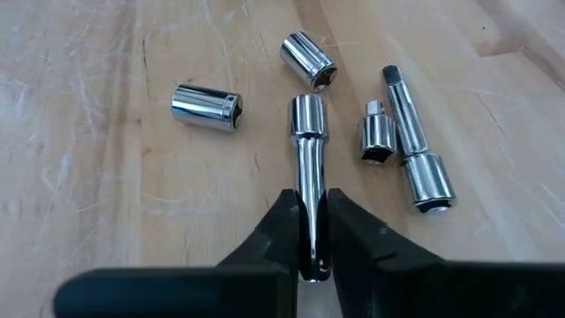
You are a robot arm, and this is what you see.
I need to know which is nearer the camera, point (331, 231) or point (279, 246). Answer in JSON.
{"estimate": "point (279, 246)"}
How long would a straight line from the silver extension bar at (308, 168) to point (279, 246) be, in mm? Answer in JSON.
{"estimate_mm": 41}
Point (26, 273) nearer to the lens than point (372, 287)? Answer in JSON.
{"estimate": false}
point (495, 252) vs point (358, 109), which is further away
Answer in JSON.
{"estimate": "point (358, 109)"}
How far away does point (469, 80) sit from the point where this was shot, in mm? Answer in JSON.
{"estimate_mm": 131}
If I'm looking through this camera, how far away is the silver extension bar at (308, 168), in mm? Answer in JSON.
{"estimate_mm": 102}
